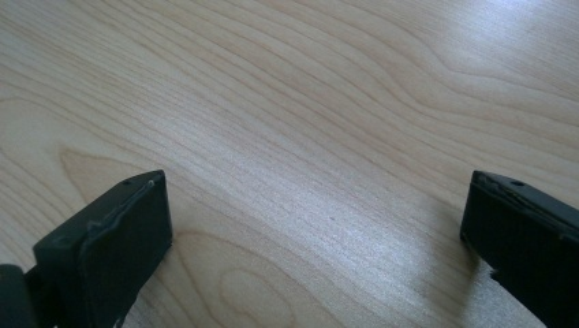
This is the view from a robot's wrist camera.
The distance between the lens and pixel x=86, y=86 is 12 centimeters.
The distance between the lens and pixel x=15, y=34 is 14 centimeters.
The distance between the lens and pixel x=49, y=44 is 13 centimeters.
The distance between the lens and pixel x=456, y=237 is 10 centimeters.
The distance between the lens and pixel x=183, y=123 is 12 centimeters.
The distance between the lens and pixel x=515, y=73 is 13 centimeters.
